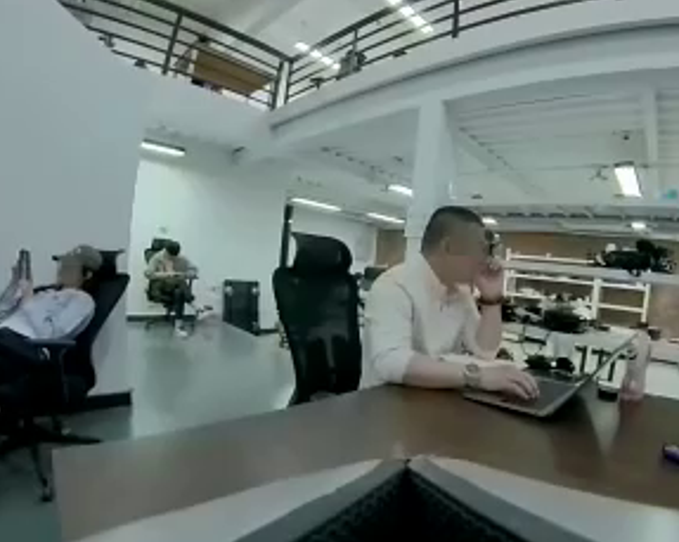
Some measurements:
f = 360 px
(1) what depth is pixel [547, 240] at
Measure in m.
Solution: 5.2m
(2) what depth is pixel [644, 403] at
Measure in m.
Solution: 0.7m
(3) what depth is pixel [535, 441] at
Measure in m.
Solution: 0.5m
